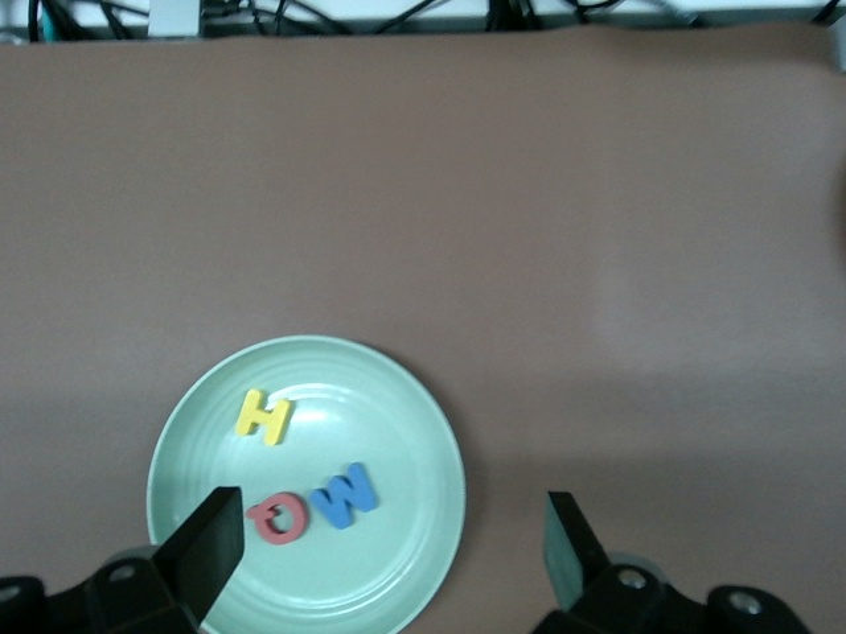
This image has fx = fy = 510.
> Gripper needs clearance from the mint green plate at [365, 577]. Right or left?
right
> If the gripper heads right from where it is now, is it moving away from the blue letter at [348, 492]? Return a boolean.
True
